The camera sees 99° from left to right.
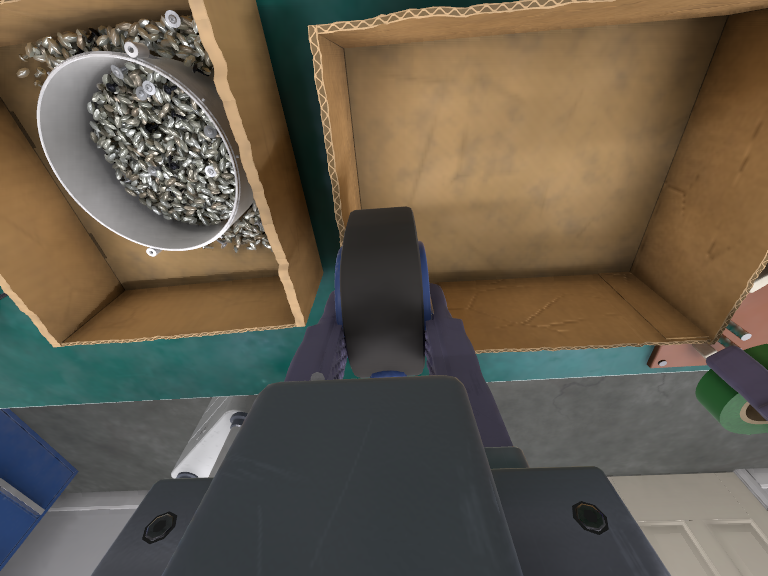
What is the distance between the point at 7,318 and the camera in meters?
0.364

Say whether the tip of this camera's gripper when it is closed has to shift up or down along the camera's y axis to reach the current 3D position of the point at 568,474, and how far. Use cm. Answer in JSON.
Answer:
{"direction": "down", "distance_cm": 2.5}

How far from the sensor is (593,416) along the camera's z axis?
1.636m

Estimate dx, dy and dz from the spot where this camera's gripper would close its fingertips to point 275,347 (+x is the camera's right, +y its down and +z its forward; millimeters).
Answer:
(-127, 62, 213)

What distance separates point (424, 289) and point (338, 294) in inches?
1.34

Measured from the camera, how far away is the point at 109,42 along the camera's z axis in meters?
0.210

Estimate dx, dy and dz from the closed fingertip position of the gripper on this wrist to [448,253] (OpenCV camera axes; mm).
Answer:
(59, -39, 141)

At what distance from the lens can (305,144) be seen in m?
0.262

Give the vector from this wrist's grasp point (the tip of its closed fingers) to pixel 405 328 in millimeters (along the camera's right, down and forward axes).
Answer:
(7, 9, -43)

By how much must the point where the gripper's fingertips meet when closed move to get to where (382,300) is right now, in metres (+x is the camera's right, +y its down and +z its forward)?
(-0.002, -0.002, -0.044)

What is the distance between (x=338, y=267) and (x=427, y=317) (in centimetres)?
4.1

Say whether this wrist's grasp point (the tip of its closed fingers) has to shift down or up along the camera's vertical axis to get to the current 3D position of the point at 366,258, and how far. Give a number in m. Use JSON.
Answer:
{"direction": "up", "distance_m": 0.018}

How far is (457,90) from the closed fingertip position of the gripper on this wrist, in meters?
0.173

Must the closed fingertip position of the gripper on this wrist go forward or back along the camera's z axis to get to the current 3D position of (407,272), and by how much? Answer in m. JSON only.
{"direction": "back", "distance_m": 0.044}

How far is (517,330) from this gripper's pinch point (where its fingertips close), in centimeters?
14.2

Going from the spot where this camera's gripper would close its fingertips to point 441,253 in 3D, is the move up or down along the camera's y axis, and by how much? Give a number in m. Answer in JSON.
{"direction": "up", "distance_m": 0.039}

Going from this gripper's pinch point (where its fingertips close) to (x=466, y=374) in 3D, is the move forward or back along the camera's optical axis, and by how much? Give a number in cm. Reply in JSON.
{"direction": "back", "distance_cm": 7.1}

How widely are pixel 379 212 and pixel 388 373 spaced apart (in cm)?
7.4

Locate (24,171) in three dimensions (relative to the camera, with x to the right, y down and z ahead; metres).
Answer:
(-0.280, -0.091, 0.256)

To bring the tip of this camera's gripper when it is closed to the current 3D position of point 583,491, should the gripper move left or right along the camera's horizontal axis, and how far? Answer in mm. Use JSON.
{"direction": "right", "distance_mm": 31}
